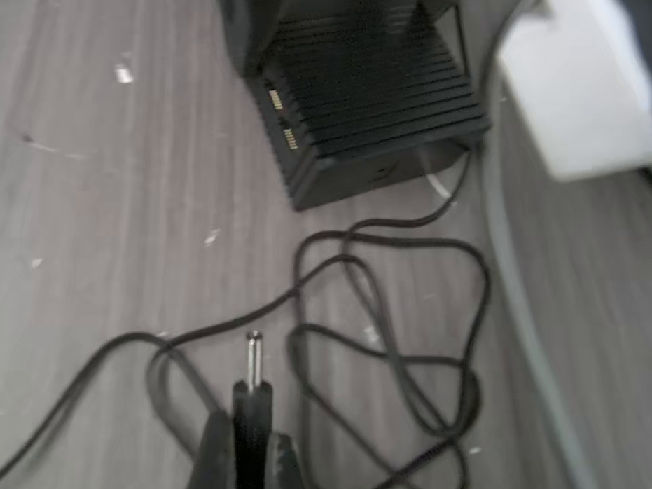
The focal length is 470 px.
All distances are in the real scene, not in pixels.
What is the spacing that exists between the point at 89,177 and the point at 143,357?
5.3cm

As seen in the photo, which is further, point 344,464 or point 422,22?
point 422,22

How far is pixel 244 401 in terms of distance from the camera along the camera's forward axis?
0.09 m

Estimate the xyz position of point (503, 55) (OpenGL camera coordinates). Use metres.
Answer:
(0.032, 0.033, -0.089)

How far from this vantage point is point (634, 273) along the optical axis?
0.651 feet

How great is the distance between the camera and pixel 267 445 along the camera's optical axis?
0.300 ft

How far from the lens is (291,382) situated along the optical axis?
0.457ft

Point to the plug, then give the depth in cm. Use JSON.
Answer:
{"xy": [251, 399], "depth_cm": 9.2}

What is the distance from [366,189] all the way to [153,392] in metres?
0.09

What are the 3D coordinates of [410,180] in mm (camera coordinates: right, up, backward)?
(29, 22, -176)

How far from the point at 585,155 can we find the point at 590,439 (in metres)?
0.12

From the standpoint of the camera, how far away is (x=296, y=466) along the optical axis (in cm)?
8.5

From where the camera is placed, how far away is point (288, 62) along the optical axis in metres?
0.14

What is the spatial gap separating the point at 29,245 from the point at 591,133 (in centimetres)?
13.5

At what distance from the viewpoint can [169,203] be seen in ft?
0.47

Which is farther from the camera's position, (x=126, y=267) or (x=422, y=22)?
(x=422, y=22)

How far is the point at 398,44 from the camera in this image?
15.9 centimetres
